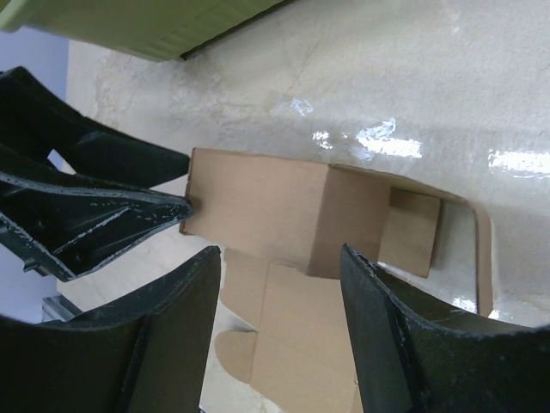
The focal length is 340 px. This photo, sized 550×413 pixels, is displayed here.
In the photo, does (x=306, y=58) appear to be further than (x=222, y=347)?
No

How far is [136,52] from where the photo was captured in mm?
332

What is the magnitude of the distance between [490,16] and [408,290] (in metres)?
0.21

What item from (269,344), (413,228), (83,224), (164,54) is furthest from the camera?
(164,54)

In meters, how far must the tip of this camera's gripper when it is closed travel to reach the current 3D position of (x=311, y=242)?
0.03

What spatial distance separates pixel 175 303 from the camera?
8.7 cm

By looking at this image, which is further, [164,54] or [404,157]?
[164,54]

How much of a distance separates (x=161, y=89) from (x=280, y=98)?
187 mm

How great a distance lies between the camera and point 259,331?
1.076 ft

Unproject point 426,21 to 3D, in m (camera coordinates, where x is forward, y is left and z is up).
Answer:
(0.231, -0.100, 0.132)

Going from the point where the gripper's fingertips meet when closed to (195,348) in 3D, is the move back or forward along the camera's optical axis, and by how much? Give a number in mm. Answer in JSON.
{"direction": "back", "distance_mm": 43}

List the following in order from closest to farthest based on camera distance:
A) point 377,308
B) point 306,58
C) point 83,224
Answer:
point 377,308
point 83,224
point 306,58

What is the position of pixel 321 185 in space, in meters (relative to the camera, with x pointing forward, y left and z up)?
(0.168, -0.020, 0.013)

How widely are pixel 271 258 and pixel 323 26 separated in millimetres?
205

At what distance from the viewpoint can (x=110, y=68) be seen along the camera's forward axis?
482 mm

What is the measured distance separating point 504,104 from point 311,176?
136 mm

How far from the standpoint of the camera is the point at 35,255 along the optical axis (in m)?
0.19

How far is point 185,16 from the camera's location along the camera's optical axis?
0.907 feet

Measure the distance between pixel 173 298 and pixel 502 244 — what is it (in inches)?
8.13

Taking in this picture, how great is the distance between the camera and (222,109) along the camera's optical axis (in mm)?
350

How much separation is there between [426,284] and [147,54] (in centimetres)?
33.6

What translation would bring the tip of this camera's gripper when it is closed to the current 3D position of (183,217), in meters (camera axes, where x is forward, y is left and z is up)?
(0.064, 0.061, 0.014)

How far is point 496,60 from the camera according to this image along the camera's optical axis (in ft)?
0.68

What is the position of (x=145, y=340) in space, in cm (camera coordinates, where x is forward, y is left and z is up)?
(6.9, 2.8, -2.6)

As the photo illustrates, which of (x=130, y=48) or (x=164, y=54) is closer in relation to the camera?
(x=130, y=48)

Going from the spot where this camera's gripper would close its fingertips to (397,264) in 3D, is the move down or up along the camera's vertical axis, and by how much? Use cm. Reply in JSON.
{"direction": "down", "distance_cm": 2.1}

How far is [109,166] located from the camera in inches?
9.12
